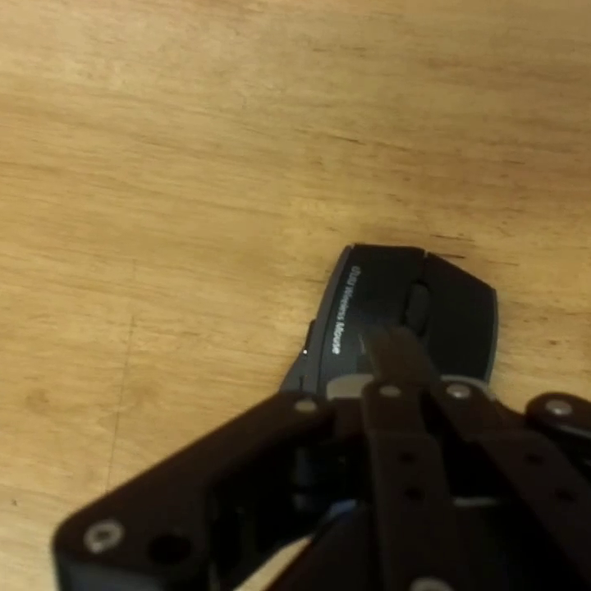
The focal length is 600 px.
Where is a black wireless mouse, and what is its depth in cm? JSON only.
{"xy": [394, 286], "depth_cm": 19.3}
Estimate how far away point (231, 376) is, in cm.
22.2
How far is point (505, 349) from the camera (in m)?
0.213
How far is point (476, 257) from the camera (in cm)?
21.1
